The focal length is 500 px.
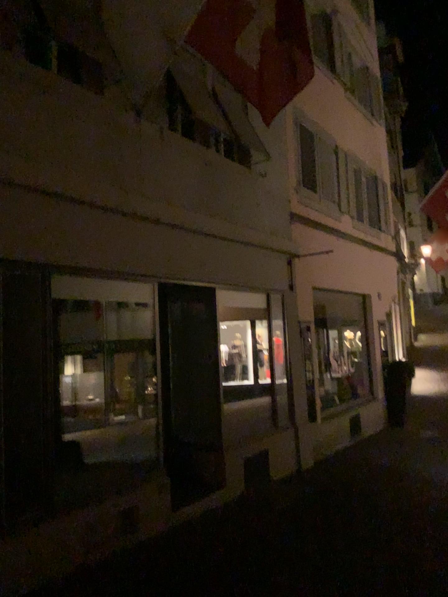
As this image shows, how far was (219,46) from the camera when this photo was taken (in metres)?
4.29

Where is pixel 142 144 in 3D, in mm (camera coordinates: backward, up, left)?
(-4891, 1453, 795)

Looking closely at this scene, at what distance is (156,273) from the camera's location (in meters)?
4.84

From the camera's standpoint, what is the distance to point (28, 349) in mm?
3621

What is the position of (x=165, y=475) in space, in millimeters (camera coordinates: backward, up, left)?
(-4676, -1731, 540)

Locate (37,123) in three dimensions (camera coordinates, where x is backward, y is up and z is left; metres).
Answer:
(-3.82, 1.30, 1.43)

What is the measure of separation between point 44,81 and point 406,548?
4.89 metres

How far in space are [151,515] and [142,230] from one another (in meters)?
2.62

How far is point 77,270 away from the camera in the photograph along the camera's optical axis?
4.09 metres

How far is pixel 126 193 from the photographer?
459cm

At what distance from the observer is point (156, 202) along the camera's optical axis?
16.1 feet

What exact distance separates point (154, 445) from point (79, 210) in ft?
7.42

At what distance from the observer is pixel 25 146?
370cm

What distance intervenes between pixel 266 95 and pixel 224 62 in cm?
66

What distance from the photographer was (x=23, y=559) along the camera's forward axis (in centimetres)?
341

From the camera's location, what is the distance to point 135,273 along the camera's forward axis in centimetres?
462
